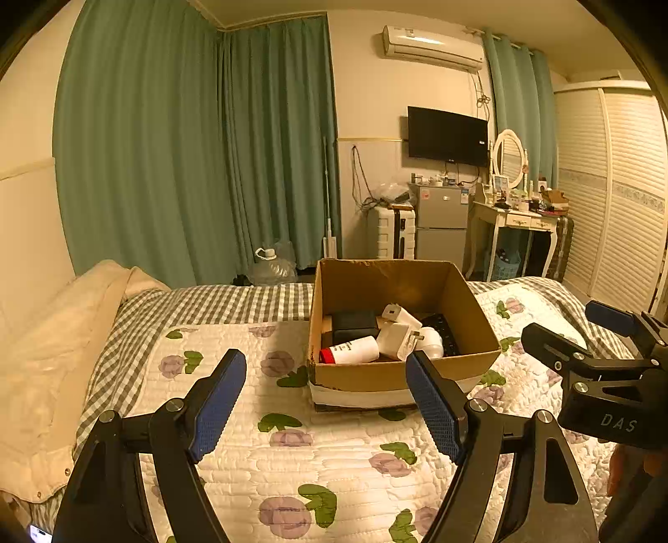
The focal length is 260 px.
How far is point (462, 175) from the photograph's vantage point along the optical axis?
170.2 cm

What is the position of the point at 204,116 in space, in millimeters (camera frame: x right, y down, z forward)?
(-827, -1170, 1363)

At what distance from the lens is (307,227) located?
206.2 cm

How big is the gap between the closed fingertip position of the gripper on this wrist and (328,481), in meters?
0.154

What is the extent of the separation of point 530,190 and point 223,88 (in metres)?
2.663

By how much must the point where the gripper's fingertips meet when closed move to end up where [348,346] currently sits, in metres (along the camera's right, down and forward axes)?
(0.033, 0.043, 0.192)

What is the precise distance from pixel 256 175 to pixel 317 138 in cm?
56.0

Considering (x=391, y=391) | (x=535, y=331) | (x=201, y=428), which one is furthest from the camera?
(x=391, y=391)

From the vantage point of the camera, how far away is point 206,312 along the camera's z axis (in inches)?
16.88

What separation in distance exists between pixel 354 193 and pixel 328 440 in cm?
186.5

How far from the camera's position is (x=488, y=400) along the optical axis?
26.4 cm

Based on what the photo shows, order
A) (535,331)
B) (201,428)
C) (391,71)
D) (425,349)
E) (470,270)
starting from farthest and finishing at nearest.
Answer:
1. (470,270)
2. (391,71)
3. (425,349)
4. (535,331)
5. (201,428)

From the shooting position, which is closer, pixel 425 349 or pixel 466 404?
pixel 466 404

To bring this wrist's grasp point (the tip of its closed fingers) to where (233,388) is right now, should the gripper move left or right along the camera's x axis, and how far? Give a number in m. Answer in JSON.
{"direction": "left", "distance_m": 0.038}

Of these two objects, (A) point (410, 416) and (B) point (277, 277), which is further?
(B) point (277, 277)

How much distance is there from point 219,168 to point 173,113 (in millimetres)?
687

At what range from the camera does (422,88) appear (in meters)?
1.458

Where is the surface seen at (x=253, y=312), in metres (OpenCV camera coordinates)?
(-0.120, 0.047, 0.429)

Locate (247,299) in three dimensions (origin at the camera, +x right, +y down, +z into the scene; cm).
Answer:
(-14.2, 2.7, 46.9)

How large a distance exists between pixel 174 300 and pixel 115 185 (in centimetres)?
75.7

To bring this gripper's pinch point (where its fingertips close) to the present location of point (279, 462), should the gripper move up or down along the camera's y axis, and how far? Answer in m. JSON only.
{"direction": "down", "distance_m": 0.135}

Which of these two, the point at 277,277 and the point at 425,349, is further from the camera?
the point at 277,277

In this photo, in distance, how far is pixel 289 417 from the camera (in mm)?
272

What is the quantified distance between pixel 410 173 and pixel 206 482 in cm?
204.9

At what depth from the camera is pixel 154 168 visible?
0.965 metres

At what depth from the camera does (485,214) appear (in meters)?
1.576

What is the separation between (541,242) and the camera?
62.93 inches
